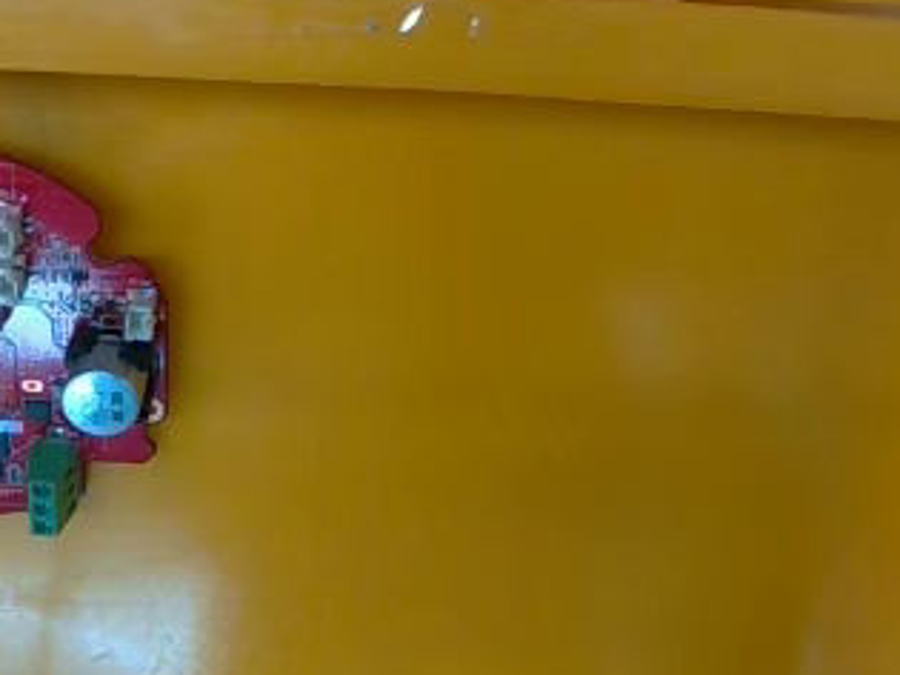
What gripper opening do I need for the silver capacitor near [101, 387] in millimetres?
17 mm
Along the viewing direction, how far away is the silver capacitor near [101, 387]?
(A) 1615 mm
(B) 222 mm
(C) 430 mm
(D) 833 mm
(B) 222 mm
